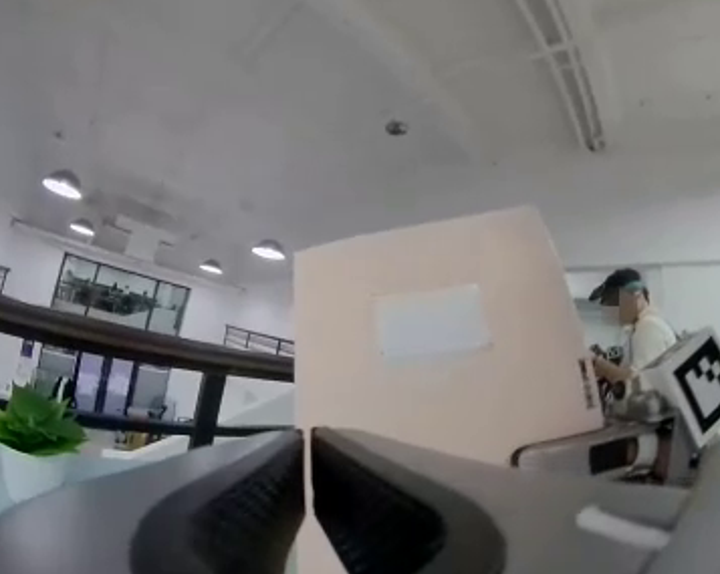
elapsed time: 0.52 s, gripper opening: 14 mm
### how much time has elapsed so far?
0.52 s have elapsed.

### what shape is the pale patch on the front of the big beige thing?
it's roughly a rectangle.

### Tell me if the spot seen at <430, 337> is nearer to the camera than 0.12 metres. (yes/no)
no

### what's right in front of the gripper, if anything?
a big pale beige boxy object

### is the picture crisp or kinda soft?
a bit soft and blurry

